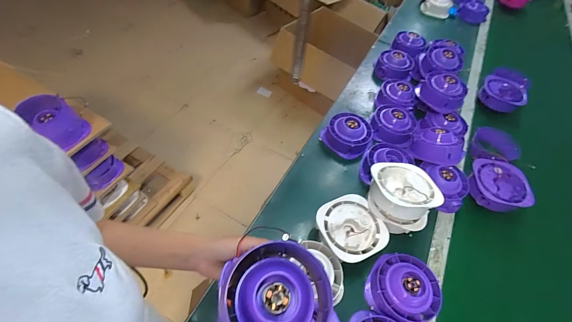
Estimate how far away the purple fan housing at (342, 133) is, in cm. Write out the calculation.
Opposite edges: (330, 119), (367, 148)
Real size ≈ 14.0 cm
Size in the image = √((367 - 330)² + (148 - 119)²) = 47 px
Focal length ≈ 280 px
Depth = focal length × real size / size in the image = 280 × 14.0 / 47 = 83.4 cm
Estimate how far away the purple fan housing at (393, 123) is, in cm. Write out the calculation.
Opposite edges: (369, 122), (416, 122)
Real size ≈ 14.6 cm
Size in the image = 416 - 369 = 47 px
Depth = focal length × real size / size in the image = 280 × 14.6 / 47 = 87.0 cm
